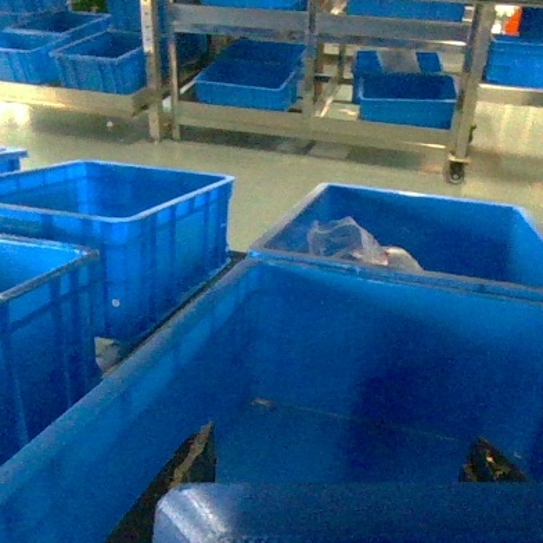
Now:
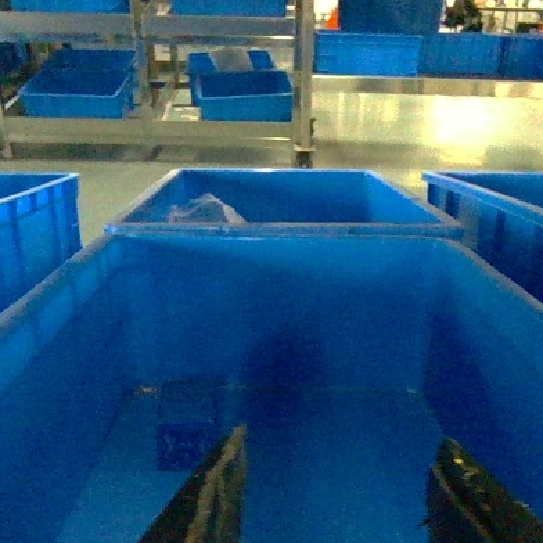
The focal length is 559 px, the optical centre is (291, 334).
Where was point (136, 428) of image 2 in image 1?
[247, 439]
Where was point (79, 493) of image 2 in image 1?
hidden
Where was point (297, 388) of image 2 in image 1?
[401, 428]
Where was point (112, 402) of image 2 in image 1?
[230, 412]
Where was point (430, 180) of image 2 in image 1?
out of view
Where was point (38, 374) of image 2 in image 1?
[172, 394]
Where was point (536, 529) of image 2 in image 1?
on the gripper
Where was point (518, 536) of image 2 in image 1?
on the gripper
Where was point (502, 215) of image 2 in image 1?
out of view
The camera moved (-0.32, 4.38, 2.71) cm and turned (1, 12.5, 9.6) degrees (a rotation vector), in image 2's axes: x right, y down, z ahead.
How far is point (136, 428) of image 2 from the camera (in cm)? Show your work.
Same point in image 1: (247, 439)
Lens distortion: small
With the camera's turn undone = (247, 439) rotated by (-1, -12.5, -9.6) degrees = (140, 470)
Shift in y = 470 - 428 = 42 px
Pixels from centre = 470 - 334 = 136 px
Depth = (focal length * move down - pixels from centre * move ahead) / shift = (559 * 4.38 - 136 * 2.71) / 42 = (2448.42 - 368.56) / 42 = 2079.86 / 42 = 49.5 cm
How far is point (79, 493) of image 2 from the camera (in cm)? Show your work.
Same point in image 1: hidden, so can't triangulate
Depth by eye ~ 40.9 cm
